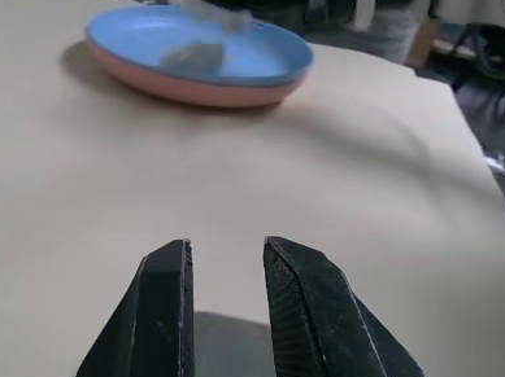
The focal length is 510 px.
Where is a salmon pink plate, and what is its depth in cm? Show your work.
Location: (181, 80)
Opposite edges: (85, 34), (306, 73)
Apparent span = sqrt((306 - 85)**2 + (73 - 34)**2) = 224 px
Physical span ~ 17.4 cm
Depth = focal length * physical span / apparent span = 510 * 17.4 / 224 = 39.6 cm
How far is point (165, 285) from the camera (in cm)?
7.7
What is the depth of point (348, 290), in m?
0.075
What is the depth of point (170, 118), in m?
0.358
